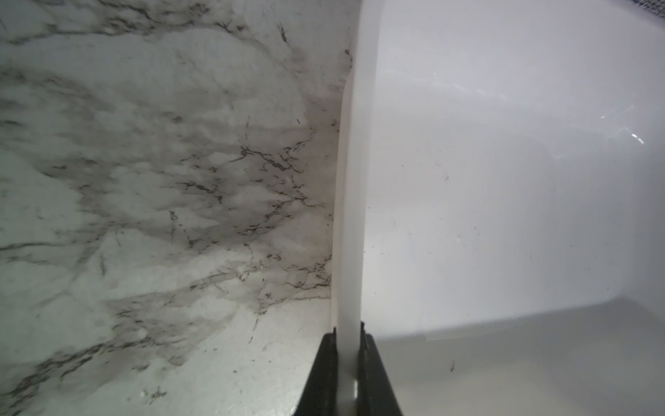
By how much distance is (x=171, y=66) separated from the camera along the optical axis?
0.124m

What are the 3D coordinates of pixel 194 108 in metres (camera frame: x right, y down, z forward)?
(-0.071, -0.048, 0.127)

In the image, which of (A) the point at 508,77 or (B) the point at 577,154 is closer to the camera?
(A) the point at 508,77

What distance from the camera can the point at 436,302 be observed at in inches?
6.34

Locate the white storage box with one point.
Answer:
(351, 176)

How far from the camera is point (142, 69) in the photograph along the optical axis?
0.397ft

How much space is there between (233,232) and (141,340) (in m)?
0.064

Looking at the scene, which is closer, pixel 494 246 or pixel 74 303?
pixel 74 303

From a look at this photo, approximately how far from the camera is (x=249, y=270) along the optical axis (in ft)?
0.439

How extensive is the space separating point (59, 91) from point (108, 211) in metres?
0.053

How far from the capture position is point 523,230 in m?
0.181

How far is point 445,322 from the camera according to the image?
0.163 metres

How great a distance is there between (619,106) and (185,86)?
32.5cm

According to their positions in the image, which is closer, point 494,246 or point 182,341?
point 182,341

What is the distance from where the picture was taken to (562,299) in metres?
0.194

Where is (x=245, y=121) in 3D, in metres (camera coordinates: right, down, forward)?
(-0.047, -0.044, 0.133)

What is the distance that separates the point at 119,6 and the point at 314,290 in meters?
0.165

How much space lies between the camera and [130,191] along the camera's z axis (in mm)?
120
